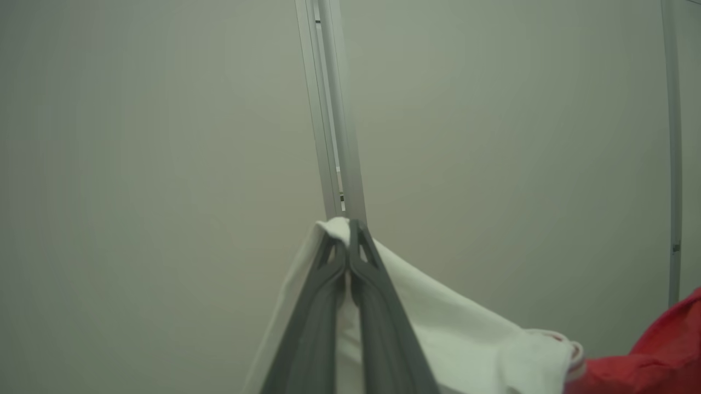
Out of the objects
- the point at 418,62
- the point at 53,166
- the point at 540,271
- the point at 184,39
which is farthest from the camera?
the point at 540,271

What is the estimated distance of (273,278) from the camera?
45.7cm

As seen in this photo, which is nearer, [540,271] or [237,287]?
[237,287]

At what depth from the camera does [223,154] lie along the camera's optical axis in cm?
41.7

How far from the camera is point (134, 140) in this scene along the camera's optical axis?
0.38m

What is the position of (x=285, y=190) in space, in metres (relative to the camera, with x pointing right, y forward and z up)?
(-0.109, 0.457, 0.030)

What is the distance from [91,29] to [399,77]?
19.05 inches

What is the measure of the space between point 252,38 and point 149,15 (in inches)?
5.96

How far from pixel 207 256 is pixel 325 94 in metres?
0.32

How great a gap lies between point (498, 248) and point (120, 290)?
0.71 metres

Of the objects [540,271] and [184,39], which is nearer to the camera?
[184,39]

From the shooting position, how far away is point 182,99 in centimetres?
40.5

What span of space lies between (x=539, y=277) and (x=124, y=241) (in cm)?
83.8

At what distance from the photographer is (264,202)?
1.464 feet

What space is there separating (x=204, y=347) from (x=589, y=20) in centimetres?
96.6

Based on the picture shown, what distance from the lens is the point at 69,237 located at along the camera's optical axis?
35.8 centimetres

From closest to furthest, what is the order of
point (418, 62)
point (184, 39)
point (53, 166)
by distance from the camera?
1. point (53, 166)
2. point (184, 39)
3. point (418, 62)

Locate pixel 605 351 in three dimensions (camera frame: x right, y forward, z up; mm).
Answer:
(750, 745, -420)

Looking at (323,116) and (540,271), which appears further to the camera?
(540,271)

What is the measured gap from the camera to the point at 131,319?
38.9 cm

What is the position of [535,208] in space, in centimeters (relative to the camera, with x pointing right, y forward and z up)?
(41.7, 59.5, -0.1)

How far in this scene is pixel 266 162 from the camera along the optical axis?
441 mm

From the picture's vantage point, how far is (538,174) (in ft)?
1.88
